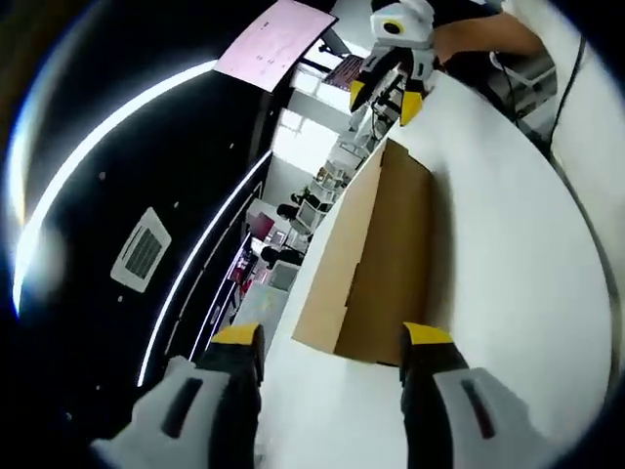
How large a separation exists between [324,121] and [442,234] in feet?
16.651

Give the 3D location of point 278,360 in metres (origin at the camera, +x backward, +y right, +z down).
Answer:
(-0.670, -0.186, 0.466)

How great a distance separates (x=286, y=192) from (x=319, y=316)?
5457mm

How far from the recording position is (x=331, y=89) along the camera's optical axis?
12.533ft

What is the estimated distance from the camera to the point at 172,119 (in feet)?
5.086

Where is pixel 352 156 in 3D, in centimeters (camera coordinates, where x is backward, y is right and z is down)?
(-467.7, 58.8, -193.9)

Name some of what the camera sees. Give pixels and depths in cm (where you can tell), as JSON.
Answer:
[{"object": "shoe box", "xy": [376, 259], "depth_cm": 18.8}, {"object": "bare forearm", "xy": [483, 36]}, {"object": "white table", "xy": [488, 243], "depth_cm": 14.9}]

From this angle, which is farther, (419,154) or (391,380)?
(419,154)

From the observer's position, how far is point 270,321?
109.0cm

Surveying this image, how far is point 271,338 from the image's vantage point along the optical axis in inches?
40.59

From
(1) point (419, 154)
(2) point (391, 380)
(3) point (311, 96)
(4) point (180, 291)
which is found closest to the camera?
(2) point (391, 380)

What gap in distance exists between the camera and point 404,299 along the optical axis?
18.5cm

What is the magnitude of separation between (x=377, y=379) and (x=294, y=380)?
326 millimetres

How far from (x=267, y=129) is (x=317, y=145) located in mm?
1369

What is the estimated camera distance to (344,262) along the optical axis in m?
0.218

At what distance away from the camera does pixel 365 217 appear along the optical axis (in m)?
0.220

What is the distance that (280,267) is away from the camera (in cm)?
274.6
